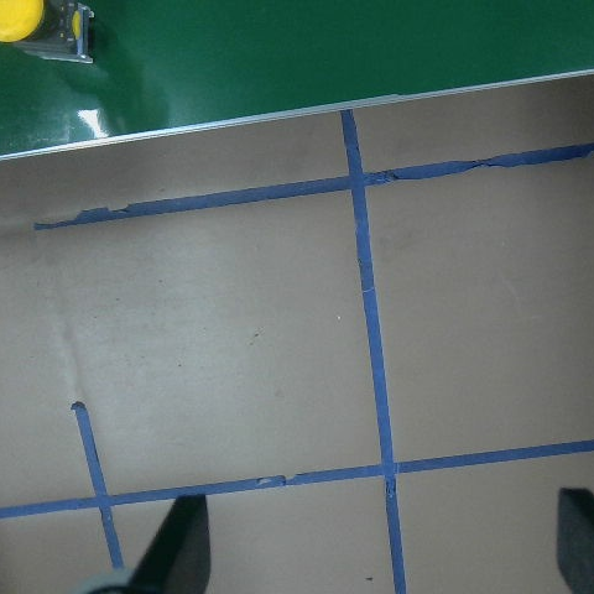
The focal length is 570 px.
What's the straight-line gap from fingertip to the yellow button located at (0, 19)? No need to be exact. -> Around 30 cm, I'd say.
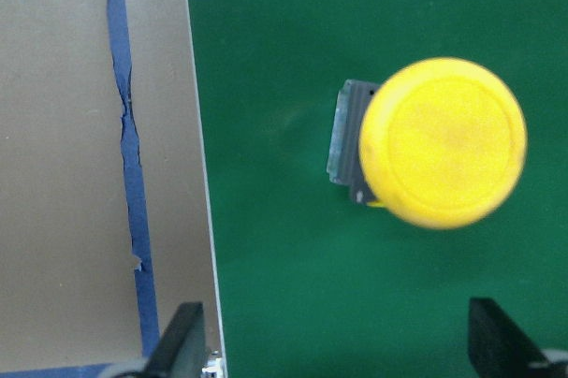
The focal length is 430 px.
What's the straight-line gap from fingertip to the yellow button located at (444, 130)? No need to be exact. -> Around 8 cm, I'd say.
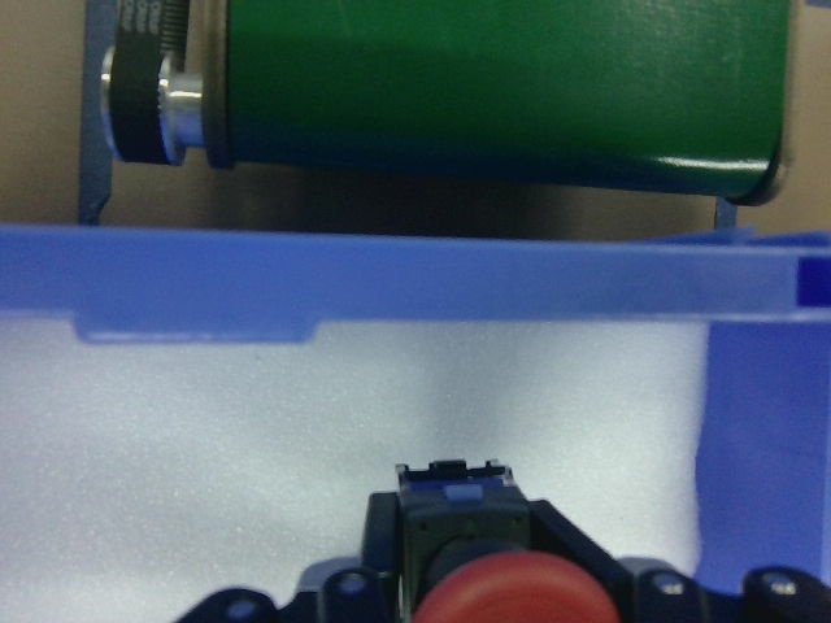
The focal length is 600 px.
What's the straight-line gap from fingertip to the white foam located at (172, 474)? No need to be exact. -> Around 10 cm, I'd say.
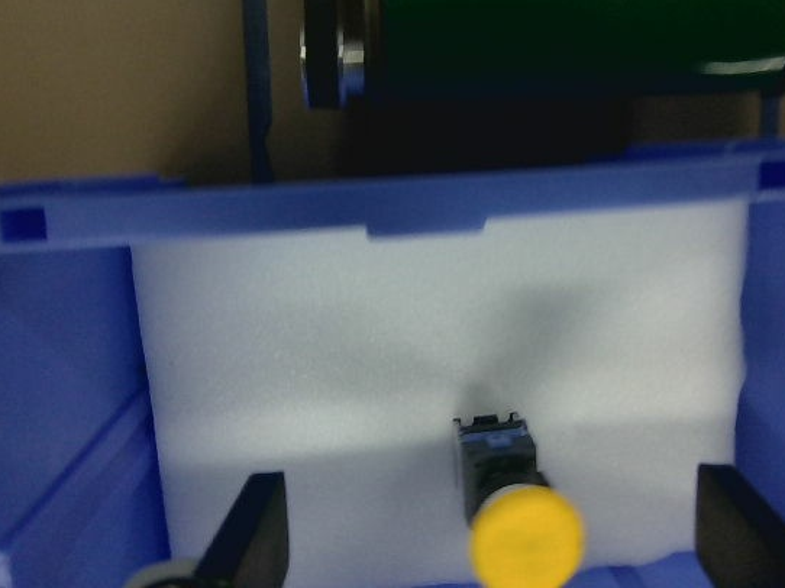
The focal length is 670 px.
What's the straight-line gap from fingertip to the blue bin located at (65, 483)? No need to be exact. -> Around 14 cm, I'd say.
